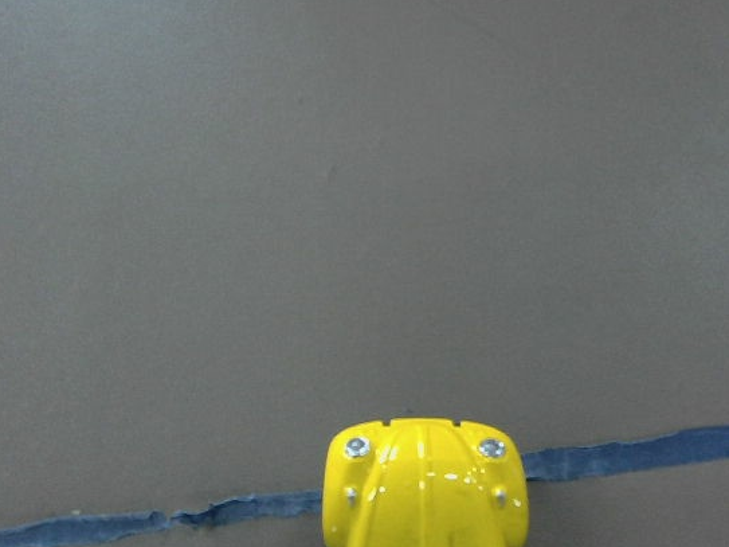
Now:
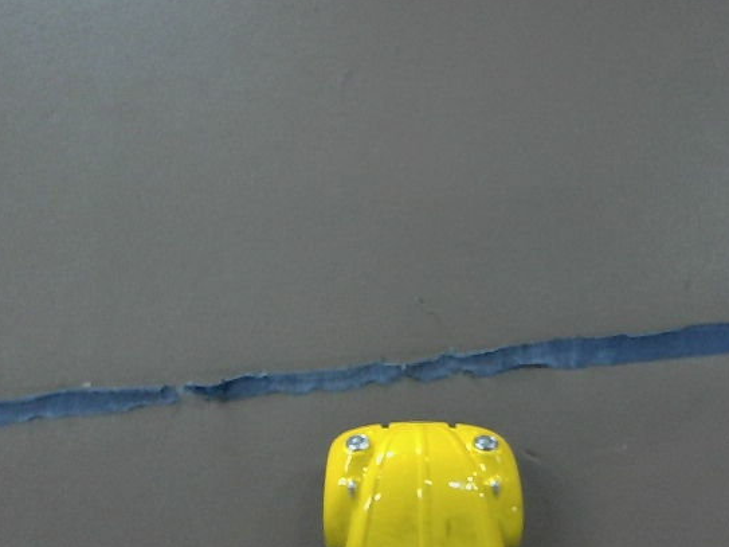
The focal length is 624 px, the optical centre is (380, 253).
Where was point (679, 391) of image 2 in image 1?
[675, 502]
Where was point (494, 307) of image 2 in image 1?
[484, 416]
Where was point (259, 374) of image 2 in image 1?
[247, 497]
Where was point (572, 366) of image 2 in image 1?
[564, 478]
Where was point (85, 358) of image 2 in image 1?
[73, 484]
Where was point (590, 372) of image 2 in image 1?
[583, 484]
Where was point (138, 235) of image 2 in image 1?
[125, 352]
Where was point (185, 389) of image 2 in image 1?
[174, 518]
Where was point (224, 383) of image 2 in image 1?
[213, 508]
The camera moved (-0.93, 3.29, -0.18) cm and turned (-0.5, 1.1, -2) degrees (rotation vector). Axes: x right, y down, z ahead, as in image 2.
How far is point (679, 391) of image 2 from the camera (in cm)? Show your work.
Match in image 1: (675, 502)
Lens distortion: small
Without the rotation = (675, 502) rotated by (0.5, -1.1, 2) degrees = (651, 503)
Parallax in y = 503 − 391 = 112 px
Pixels from centre = 503 − 253 = 250 px
Depth = (focal length × move down − pixels from centre × move ahead) ÷ parallax = (624 × 3.29 − 250 × (-0.18)) ÷ 112 = (2052.96 − (-45)) ÷ 112 = 2097.96 ÷ 112 = 18.7 cm
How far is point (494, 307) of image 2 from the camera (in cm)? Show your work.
Match in image 1: (484, 416)
Lens distortion: small
Without the rotation = (484, 416) rotated by (0.5, -1.1, 2) degrees = (466, 413)
Parallax in y = 413 − 307 = 106 px
Pixels from centre = 413 − 253 = 160 px
Depth = (focal length × move down − pixels from centre × move ahead) ÷ parallax = (624 × 3.29 − 160 × (-0.18)) ÷ 106 = (2052.96 − (-28.8)) ÷ 106 = 2081.76 ÷ 106 = 19.6 cm
